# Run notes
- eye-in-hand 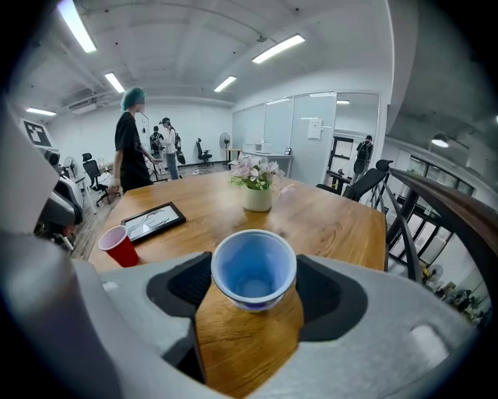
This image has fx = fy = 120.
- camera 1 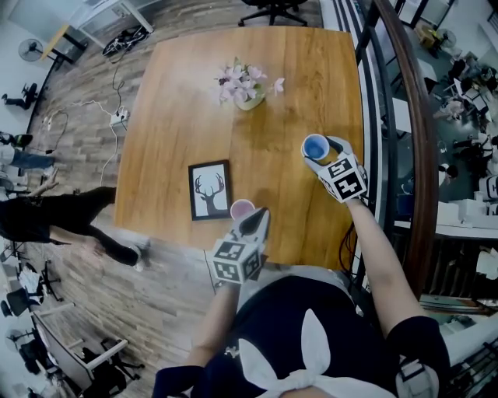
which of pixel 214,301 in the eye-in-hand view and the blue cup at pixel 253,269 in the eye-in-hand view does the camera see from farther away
pixel 214,301 in the eye-in-hand view

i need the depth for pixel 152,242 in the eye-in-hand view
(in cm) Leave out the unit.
24.1

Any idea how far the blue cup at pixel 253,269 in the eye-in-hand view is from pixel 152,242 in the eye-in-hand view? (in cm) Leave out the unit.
29.5

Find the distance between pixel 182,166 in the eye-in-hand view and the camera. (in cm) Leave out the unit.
440.9

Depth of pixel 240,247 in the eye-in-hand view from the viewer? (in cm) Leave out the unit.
10.6

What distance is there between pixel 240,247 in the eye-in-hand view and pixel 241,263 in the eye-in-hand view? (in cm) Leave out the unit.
1.8

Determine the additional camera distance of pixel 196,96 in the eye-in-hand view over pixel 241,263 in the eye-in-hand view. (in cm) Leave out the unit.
341.8

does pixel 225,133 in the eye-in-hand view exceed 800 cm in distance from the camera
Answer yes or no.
no

